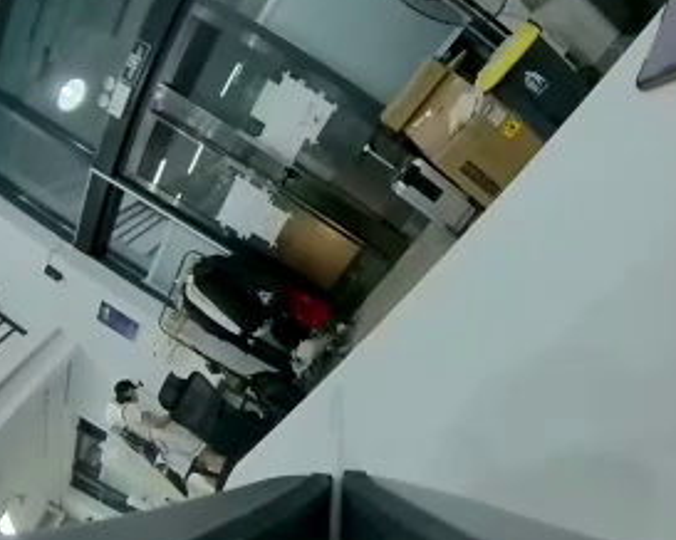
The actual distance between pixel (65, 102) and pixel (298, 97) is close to 7.4 feet.
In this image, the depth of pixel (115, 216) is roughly 10.9 feet.
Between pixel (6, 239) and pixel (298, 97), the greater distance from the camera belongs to pixel (6, 239).
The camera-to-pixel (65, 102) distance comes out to 9.6 feet.
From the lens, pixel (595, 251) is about 0.7 feet away.
